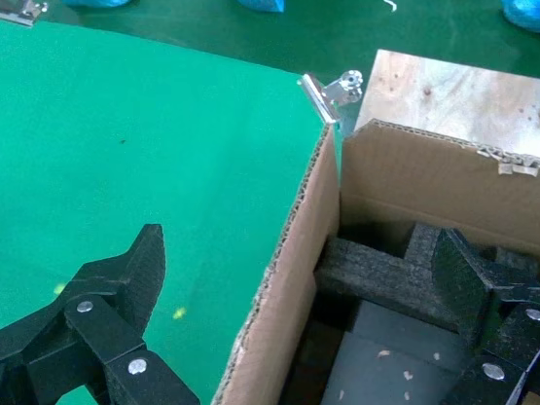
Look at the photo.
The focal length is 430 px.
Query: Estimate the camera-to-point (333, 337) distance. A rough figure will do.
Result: It's 47 cm away.
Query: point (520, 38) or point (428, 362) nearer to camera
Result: Point (428, 362) is closer to the camera.
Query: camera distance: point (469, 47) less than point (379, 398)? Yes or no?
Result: no
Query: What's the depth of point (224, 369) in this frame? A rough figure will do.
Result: Maybe 47 cm.
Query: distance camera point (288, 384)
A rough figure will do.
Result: 46 cm or so.
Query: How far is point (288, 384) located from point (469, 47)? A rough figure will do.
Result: Approximately 113 cm.
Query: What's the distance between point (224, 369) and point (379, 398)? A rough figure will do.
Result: Roughly 17 cm.
